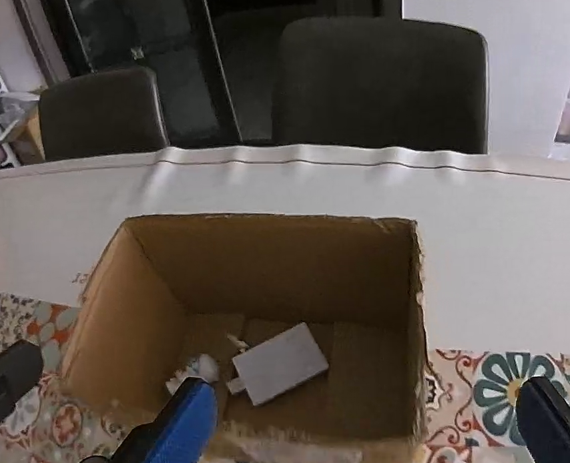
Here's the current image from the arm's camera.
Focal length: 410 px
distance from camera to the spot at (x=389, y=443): 0.17 meters
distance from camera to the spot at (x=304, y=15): 2.92 meters
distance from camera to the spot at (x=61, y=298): 0.50 meters
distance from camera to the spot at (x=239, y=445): 0.23 meters
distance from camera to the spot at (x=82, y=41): 1.60 meters
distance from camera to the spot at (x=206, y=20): 1.43 meters
